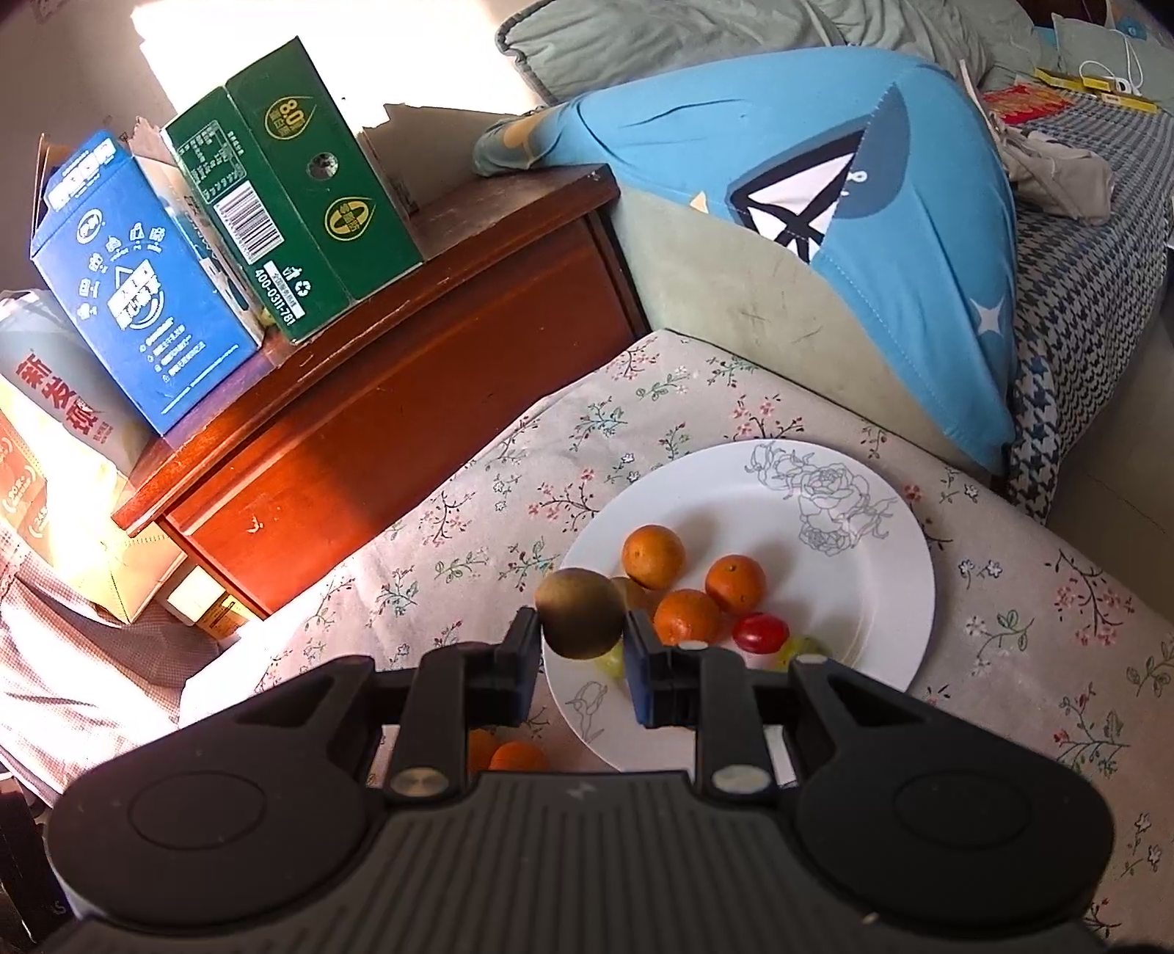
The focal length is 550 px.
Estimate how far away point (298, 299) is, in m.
0.323
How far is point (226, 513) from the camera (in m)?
0.382
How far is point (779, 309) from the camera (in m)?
0.316
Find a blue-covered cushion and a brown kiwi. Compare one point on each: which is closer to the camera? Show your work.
Blue-covered cushion: at (844, 221), depth: about 21.9 cm
Brown kiwi: at (580, 608), depth: about 13.8 cm
Compare the depths: 13.8 < 21.9
Closer to the camera: brown kiwi
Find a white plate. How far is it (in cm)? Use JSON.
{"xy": [866, 588], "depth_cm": 23.4}
